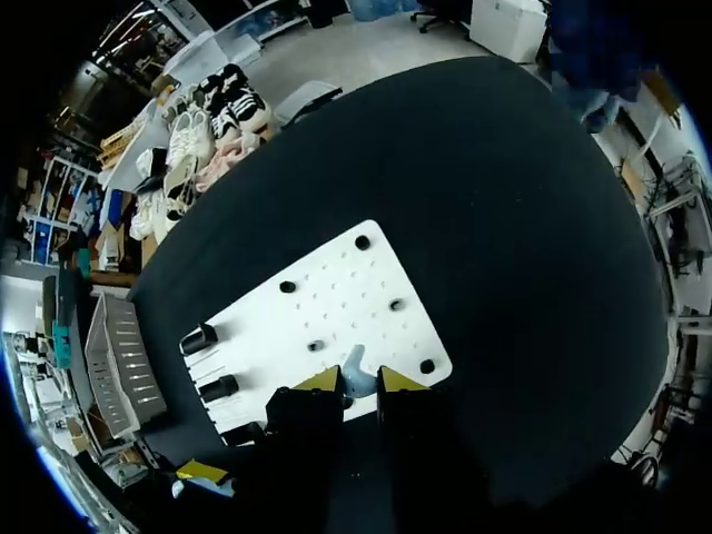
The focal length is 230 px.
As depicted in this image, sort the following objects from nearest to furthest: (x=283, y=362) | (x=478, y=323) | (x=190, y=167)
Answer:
(x=478, y=323)
(x=283, y=362)
(x=190, y=167)

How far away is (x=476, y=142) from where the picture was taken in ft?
0.671

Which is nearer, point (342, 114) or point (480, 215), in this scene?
point (480, 215)

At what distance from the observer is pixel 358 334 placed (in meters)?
0.202

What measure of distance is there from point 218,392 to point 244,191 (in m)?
0.235

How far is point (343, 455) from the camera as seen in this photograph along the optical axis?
0.656ft

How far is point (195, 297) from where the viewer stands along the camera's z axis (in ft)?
0.824

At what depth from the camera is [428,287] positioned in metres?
0.202

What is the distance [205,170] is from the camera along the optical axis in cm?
50.3

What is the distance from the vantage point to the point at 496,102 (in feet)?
0.666

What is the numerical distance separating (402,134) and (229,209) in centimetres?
22.4

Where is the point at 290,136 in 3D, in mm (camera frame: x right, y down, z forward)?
(-88, -180, 247)

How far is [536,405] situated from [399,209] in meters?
0.253

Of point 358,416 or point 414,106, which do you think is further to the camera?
point 414,106

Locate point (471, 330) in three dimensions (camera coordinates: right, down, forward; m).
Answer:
(0.099, 0.047, 0.191)

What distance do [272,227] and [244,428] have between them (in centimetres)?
22.6

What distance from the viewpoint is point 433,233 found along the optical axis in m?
0.205
